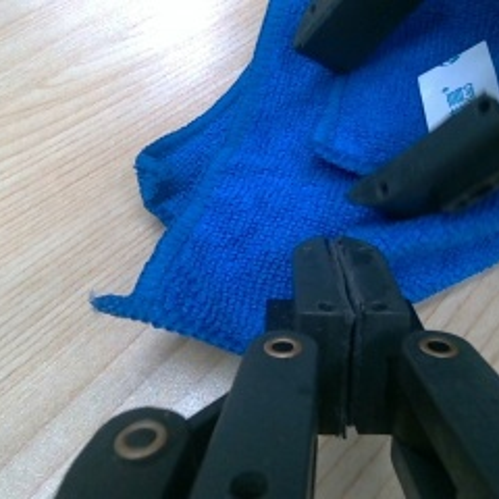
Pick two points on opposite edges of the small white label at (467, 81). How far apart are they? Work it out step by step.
Physical size ≈ 2.1 cm
Edges: (422, 99), (493, 71)
Size in pixels = √((493 − 422)² + (99 − 71)²) = 76 px
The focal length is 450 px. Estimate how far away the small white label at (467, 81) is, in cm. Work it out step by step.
Depth = focal length × physical size / size in pixels = 450 × 2.1 / 76 = 12.4 cm
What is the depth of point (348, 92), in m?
0.152
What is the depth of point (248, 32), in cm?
18.2
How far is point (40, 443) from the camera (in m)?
0.111
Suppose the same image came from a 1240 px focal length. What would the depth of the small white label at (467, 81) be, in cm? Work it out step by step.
Depth = focal length × physical size / size in pixels = 1240 × 2.1 / 76 = 34.3 cm
